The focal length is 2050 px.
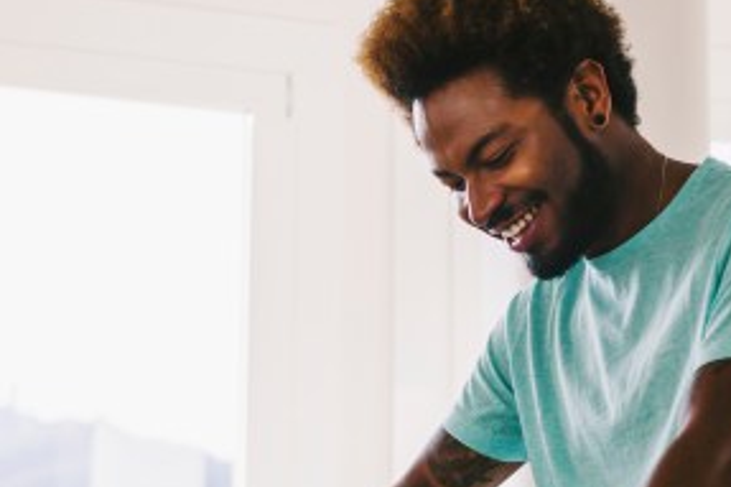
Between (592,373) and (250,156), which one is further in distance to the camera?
(250,156)

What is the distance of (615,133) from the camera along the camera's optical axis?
1726mm

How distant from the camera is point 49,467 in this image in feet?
13.2

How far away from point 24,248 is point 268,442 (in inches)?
24.7

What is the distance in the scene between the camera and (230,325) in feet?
13.8

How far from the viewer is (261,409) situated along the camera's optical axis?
412 cm

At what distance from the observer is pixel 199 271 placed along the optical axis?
13.8ft

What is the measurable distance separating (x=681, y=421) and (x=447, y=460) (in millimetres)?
403

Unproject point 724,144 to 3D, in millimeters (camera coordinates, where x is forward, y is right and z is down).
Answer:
(4514, 783, -216)

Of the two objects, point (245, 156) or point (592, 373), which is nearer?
point (592, 373)

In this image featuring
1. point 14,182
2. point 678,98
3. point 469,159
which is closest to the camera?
point 469,159

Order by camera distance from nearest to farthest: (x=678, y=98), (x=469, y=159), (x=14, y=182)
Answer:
(x=469, y=159), (x=678, y=98), (x=14, y=182)

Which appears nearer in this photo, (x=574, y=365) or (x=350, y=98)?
(x=574, y=365)

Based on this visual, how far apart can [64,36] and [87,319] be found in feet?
1.87

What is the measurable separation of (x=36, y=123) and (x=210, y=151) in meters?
0.37

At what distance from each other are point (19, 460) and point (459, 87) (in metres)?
2.50

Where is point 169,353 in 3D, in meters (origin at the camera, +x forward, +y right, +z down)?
(4.15, -0.40, 0.22)

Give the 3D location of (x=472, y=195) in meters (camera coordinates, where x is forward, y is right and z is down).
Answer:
(1.70, 0.09, -0.04)

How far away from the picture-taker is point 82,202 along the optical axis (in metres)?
4.16

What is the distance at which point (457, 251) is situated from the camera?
4.24 m

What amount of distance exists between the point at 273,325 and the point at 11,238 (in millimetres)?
558

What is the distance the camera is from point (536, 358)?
1.79 meters

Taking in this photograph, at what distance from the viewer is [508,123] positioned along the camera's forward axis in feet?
5.49
